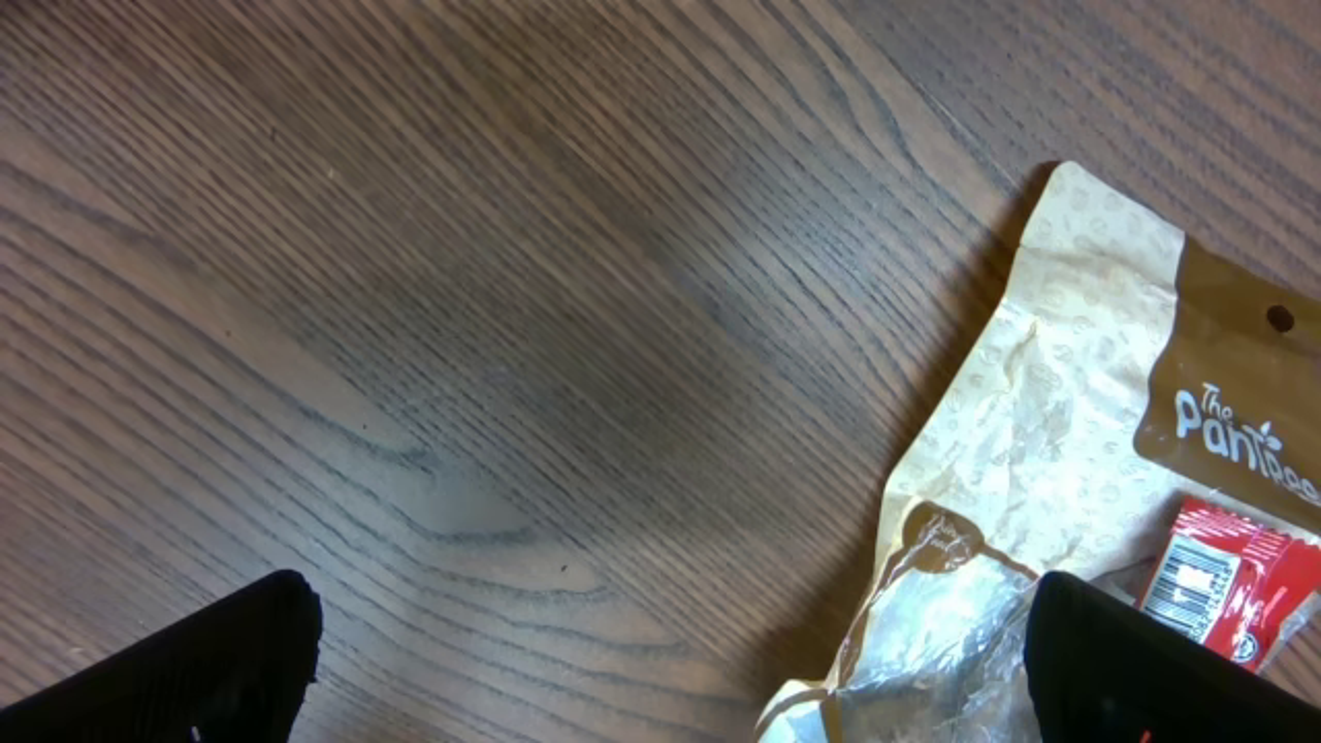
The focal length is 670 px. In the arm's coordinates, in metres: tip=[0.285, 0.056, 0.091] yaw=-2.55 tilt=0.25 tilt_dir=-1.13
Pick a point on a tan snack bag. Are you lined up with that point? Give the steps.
Tan snack bag: at (1125, 403)
Spot straight below the gripper: (644, 419)
Error right in the image ≈ 0.122 m
Error up in the image ≈ 0.012 m
Image right, in the arm's axes = (cos(yaw), sin(yaw)) = (cos(-2.55), sin(-2.55)) = (-0.830, -0.558)
Image up, in the arm's axes = (-sin(yaw), cos(yaw)) = (0.558, -0.830)
Move = error right * image right + error up * image up = 0.122 * (-0.830, -0.558) + 0.012 * (0.558, -0.830) = (-0.095, -0.078) m
Target = tip + move = (0.285, 0.056) + (-0.095, -0.078) = (0.190, -0.022) m
Distance to move = sqrt((-0.095)^2 + (-0.078)^2) = 0.123 m
Lined up (within 0.02 m)? 0.123 >= 0.02, so no
